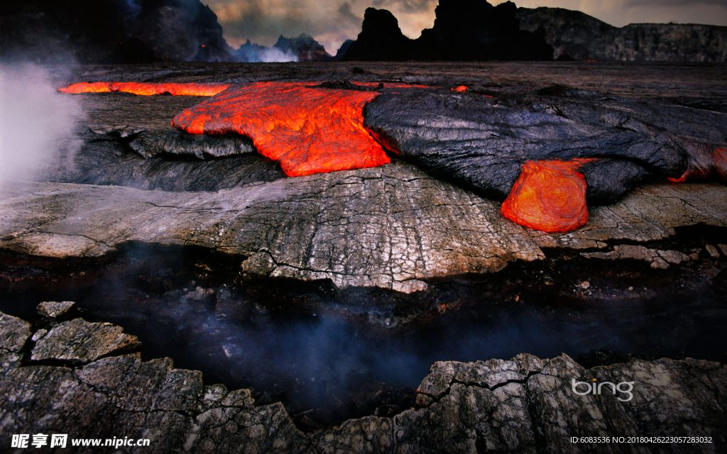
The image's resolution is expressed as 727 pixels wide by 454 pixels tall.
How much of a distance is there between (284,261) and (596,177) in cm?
257

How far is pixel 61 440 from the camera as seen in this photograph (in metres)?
1.02

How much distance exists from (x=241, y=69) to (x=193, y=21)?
25610 millimetres

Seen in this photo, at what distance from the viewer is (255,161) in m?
2.63

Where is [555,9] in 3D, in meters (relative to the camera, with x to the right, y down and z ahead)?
(9.05, -10.26, 11.35)

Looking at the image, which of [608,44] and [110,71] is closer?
[110,71]

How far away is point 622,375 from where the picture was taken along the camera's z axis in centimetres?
123

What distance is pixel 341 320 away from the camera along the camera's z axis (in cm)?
154

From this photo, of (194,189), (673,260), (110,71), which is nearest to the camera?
(673,260)

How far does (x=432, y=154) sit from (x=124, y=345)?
258cm

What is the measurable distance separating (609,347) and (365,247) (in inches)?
64.5

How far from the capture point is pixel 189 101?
3.90m

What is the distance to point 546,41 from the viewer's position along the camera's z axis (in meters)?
11.9

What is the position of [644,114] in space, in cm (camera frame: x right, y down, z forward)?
(290, -116, 248)

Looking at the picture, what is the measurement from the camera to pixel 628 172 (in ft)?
6.88

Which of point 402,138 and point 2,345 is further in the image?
point 402,138

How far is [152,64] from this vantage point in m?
7.05

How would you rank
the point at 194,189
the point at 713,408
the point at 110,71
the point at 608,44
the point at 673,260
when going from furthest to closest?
the point at 608,44 → the point at 110,71 → the point at 194,189 → the point at 673,260 → the point at 713,408

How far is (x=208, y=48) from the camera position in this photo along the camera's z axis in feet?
72.5

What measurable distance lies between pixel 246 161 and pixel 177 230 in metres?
1.15

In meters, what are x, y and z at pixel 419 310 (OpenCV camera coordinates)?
(0.36, 0.53, 1.52)

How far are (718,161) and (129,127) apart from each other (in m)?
6.26

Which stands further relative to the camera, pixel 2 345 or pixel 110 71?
pixel 110 71
